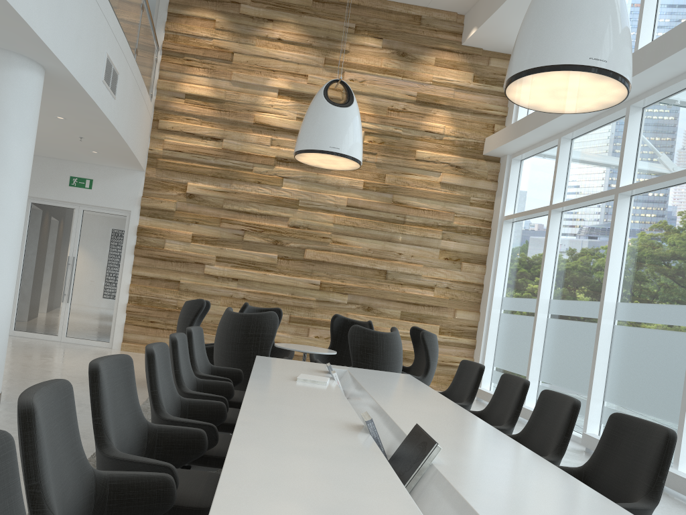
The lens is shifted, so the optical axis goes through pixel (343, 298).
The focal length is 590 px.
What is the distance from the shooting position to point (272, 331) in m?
6.17

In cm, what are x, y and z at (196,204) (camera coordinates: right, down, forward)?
(-253, -162, 1028)

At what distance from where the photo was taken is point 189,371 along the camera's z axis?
442 cm

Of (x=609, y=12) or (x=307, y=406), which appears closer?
(x=307, y=406)

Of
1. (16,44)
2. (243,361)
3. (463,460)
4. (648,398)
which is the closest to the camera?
(463,460)

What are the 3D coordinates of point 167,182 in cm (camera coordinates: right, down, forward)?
(-302, -200, 1025)

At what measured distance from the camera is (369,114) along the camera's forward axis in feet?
34.3

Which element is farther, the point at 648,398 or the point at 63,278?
the point at 63,278

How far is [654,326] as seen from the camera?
6576 millimetres

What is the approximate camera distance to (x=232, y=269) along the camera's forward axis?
406 inches

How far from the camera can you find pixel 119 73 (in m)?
7.18

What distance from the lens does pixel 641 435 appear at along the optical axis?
119 inches

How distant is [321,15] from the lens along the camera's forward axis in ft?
34.2

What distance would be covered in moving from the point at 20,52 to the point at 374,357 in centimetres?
426

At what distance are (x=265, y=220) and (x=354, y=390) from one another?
6.21 meters

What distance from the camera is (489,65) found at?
1062 cm

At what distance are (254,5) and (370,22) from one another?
204 cm

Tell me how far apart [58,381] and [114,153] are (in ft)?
25.5

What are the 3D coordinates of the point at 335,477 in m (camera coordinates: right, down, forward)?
(-0.03, 0.64, 2.13)

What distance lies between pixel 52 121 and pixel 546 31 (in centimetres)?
611

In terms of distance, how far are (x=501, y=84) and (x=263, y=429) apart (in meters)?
9.66

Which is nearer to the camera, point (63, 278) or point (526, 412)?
point (526, 412)

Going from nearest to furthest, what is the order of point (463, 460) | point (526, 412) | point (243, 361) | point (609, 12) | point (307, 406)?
point (463, 460), point (307, 406), point (609, 12), point (243, 361), point (526, 412)
